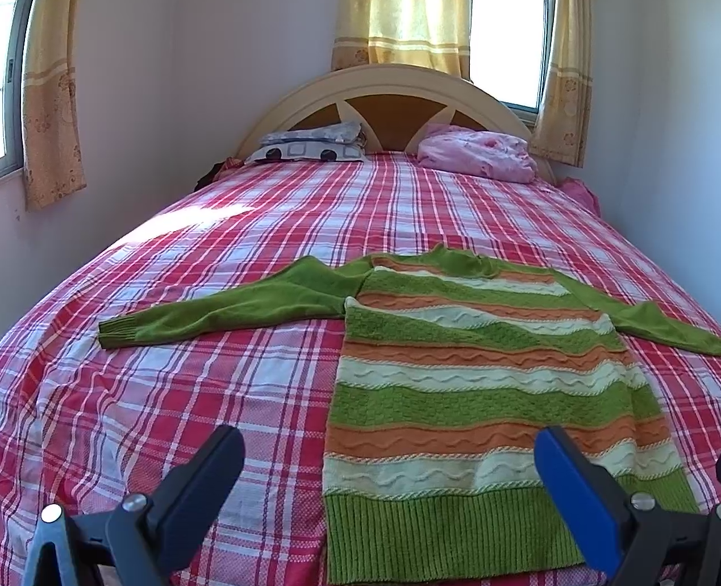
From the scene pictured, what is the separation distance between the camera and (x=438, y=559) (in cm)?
20.2

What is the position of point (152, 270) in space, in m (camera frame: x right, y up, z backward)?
(-0.417, 0.054, -0.610)

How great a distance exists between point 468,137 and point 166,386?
1.679 meters

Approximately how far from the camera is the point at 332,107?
5.914 ft

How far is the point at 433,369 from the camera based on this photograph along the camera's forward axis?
36.9cm

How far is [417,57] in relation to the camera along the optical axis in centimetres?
164.0

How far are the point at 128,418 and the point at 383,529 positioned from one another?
290 mm

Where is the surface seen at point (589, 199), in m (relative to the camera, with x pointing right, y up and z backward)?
(1.271, 0.567, -1.612)

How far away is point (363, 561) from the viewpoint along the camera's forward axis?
20.0 centimetres

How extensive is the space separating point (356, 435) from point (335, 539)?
0.335 feet

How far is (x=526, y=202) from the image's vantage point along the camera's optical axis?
1.139 m

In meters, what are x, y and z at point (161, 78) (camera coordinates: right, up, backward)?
(-1.264, 1.376, -1.616)

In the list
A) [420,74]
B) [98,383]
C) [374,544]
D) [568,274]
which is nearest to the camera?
[374,544]

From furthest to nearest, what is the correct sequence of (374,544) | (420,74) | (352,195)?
(420,74)
(352,195)
(374,544)

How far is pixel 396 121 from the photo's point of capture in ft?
5.925

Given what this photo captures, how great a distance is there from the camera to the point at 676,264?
133.7cm

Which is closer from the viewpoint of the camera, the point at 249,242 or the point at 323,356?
the point at 323,356

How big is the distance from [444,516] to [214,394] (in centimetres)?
25.8

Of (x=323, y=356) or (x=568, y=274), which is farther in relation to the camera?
(x=568, y=274)

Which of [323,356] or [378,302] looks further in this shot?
[378,302]

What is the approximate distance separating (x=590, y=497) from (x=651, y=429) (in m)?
0.355

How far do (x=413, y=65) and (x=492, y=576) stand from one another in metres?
2.079

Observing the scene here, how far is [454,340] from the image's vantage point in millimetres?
399
